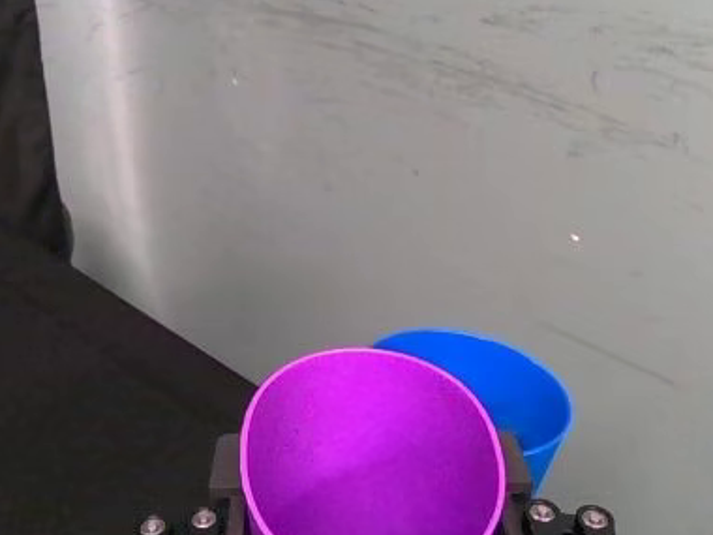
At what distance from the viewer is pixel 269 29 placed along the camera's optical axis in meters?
0.731

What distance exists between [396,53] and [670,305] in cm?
30.4

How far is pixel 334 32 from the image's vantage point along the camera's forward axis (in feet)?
2.227

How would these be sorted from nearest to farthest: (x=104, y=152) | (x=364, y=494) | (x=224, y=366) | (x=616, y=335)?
(x=364, y=494) < (x=224, y=366) < (x=616, y=335) < (x=104, y=152)

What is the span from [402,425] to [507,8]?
0.468 meters

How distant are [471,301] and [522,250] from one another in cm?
8.1

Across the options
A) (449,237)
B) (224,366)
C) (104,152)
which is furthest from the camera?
(104,152)

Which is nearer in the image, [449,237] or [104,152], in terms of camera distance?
[449,237]

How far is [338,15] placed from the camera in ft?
2.192

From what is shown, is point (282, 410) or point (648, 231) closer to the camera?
point (282, 410)

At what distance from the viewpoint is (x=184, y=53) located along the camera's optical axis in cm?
83.3

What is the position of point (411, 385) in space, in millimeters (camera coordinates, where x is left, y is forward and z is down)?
(-12, 166, 26)

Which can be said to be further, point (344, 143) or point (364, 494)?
point (344, 143)

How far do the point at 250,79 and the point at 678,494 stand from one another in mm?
560

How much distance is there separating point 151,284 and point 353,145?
0.504 metres

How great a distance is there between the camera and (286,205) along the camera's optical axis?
2.674ft

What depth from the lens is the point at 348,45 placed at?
0.675 m

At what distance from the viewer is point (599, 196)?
574 mm

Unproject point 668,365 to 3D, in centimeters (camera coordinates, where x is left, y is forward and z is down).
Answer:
(-24.2, 59.3, 7.5)

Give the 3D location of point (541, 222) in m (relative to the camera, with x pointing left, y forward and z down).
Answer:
(-0.151, 0.616, -0.038)

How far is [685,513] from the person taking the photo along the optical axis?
637 millimetres

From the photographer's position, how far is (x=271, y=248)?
0.861 meters

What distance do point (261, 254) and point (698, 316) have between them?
48.5 centimetres
